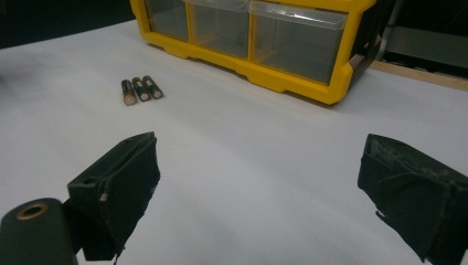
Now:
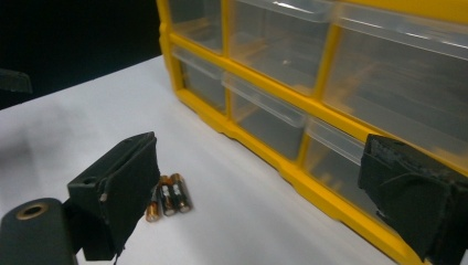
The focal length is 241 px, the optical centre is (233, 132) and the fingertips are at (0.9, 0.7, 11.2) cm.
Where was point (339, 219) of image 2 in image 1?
[284, 89]
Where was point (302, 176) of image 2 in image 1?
[254, 65]
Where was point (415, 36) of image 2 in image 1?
out of view
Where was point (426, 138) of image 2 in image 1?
out of view
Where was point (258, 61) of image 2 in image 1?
out of view
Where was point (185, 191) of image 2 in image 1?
[156, 85]
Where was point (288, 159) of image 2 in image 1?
[242, 58]
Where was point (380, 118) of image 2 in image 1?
out of view
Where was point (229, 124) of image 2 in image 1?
[192, 46]
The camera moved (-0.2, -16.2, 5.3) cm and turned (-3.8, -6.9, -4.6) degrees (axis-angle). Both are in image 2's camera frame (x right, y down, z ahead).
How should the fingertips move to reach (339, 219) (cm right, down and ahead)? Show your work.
In image 1: (284, 89)
Lens distortion: small
With the camera's turn undone = (284, 89) rotated by (3.8, 6.9, 4.6) degrees = (320, 76)
Shift in y = 76 - 219 = -143 px
Pixels from centre = 76 - 132 = -56 px
Depth = (focal length × move down - pixels from centre × move ahead) / shift = (241 × (-16.2) - (-56) × 5.3) / (-143) = (-3904.2 - (-296.8)) / (-143) = -3607.4 / (-143) = 25.2 cm
Right of the camera ≈ 11.2 cm
Down from the camera ≈ 9.2 cm
From the fingertips = (right, down, depth) - fingertips = (11.2, 9.2, 25.2) - (0.9, 0.7, 11.2) = (10.3, 8.5, 14.0) cm
Between the fingers? no
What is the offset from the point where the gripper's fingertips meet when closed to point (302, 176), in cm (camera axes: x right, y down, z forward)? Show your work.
In image 1: (254, 65)
Lens distortion: small
With the camera's turn undone = (254, 65) rotated by (3.8, 6.9, 4.6) degrees = (291, 49)
Shift in y = 49 - 176 = -127 px
Pixels from centre = 49 - 132 = -83 px
Depth = (focal length × move down - pixels from centre × move ahead) / shift = (241 × (-16.2) - (-83) × 5.3) / (-127) = (-3904.2 - (-439.9)) / (-127) = -3464.3 / (-127) = 27.3 cm
Right of the camera = (x - centre x) × depth / focal length = (302 - 233) × 27.3 / 241 = 7.8 cm
Down from the camera = (y - centre y) × depth / focal length = (176 - 132) × 27.3 / 241 = 5.0 cm
From the fingertips = (right, down, depth) - fingertips = (7.8, 5.0, 27.3) - (0.9, 0.7, 11.2) = (6.9, 4.3, 16.1) cm
Between the fingers? no
